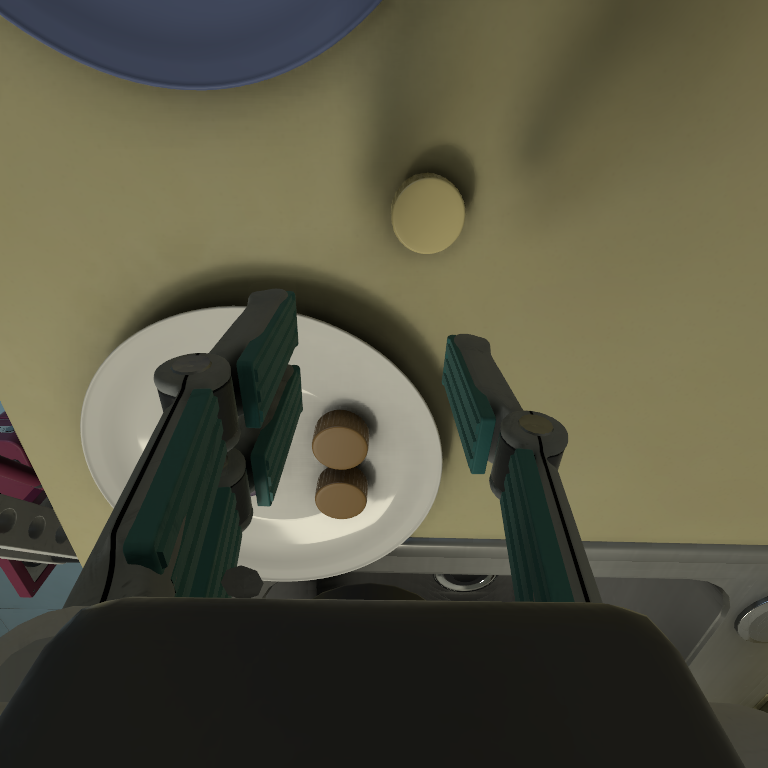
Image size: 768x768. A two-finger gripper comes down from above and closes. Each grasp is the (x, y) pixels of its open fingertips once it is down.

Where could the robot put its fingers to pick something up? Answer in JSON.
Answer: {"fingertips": [[373, 241], [481, 178]]}

